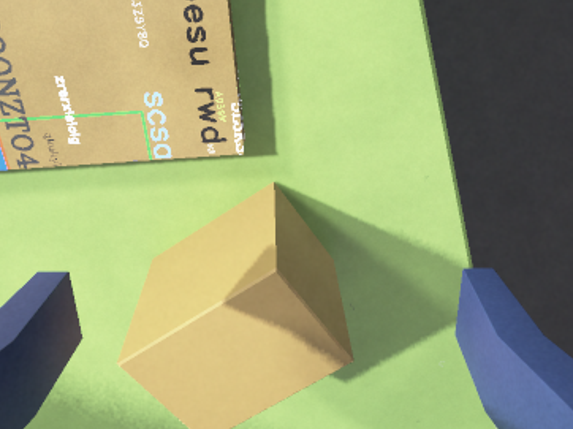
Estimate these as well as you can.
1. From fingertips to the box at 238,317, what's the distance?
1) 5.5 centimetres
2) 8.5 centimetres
1) 5.5 centimetres
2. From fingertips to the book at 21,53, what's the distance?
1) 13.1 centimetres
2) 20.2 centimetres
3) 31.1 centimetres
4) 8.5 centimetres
1) 13.1 centimetres
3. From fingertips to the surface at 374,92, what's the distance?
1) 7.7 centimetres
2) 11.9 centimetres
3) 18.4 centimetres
2) 11.9 centimetres
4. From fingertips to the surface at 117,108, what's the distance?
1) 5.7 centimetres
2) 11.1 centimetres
2) 11.1 centimetres
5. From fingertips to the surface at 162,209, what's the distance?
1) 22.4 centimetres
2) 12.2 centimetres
2) 12.2 centimetres
